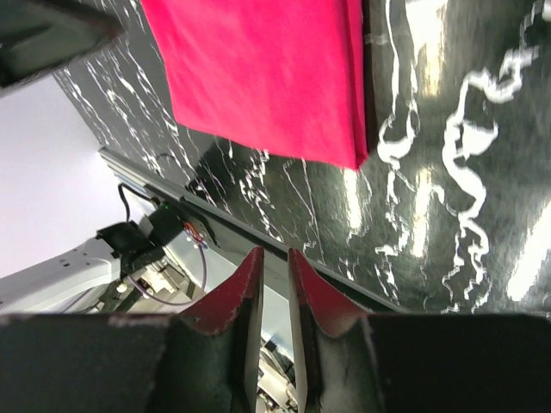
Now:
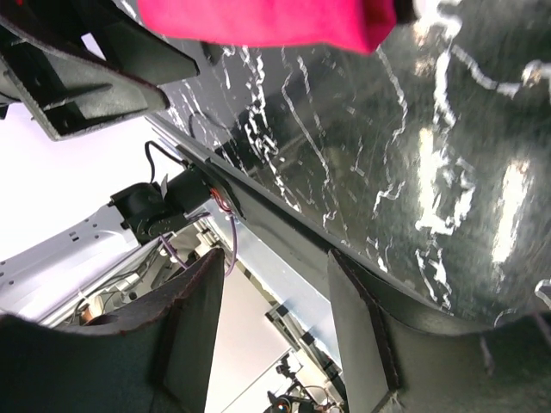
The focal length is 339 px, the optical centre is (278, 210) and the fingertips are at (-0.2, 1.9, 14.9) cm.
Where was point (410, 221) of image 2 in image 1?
[371, 248]
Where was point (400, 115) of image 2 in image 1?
[368, 195]
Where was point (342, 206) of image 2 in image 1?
[322, 239]
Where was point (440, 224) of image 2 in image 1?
[390, 250]
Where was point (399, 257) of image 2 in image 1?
[363, 270]
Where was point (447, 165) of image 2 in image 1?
[394, 221]
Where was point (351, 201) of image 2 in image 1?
[330, 236]
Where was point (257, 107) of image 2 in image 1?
[257, 173]
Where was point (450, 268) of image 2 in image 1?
[396, 275]
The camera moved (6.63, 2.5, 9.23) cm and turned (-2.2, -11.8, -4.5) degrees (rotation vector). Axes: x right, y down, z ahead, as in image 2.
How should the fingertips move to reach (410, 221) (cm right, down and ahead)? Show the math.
In image 1: (371, 248)
Lens distortion: small
With the camera's turn undone = (371, 248) rotated by (2.2, 11.8, 4.5) degrees = (448, 248)
Disparity in x = 448 - 410 = 38 px
Pixels from centre = 448 - 278 = 170 px
Depth = (focal length * move right - pixels from centre * move ahead) / disparity = (339 * 6.63 - 170 * 9.23) / 38 = (2247.57 - 1569.1) / 38 = 678.47 / 38 = 17.9 cm
Right of the camera = (x - centre x) * depth / focal length = (410 - 278) * 17.9 / 339 = 7.0 cm
Down from the camera = (y - centre y) * depth / focal length = (221 - 210) * 17.9 / 339 = 0.6 cm
From the fingertips = (right, down, depth) - fingertips = (7.0, 0.6, 17.9) - (-0.2, 1.9, 14.9) = (7.2, -1.3, 3.0) cm
Would closing now pinch that exact spot? no
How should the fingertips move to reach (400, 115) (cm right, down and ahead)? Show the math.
In image 1: (368, 195)
Lens distortion: small
With the camera's turn undone = (368, 195) rotated by (2.2, 11.8, 4.5) degrees = (450, 191)
Disparity in y = 191 - 115 = 76 px
Pixels from centre = 191 - 210 = -19 px
Depth = (focal length * move down - pixels from centre * move ahead) / disparity = (339 * 2.5 - (-19) * 9.23) / 76 = (847.5 - (-175.37)) / 76 = 1022.87 / 76 = 13.5 cm
Right of the camera = (x - centre x) * depth / focal length = (400 - 278) * 13.5 / 339 = 4.9 cm
Down from the camera = (y - centre y) * depth / focal length = (115 - 210) * 13.5 / 339 = -3.8 cm
From the fingertips = (right, down, depth) - fingertips = (4.9, -3.8, 13.5) - (-0.2, 1.9, 14.9) = (5.1, -5.7, -1.4) cm
Would closing now pinch that exact spot? no
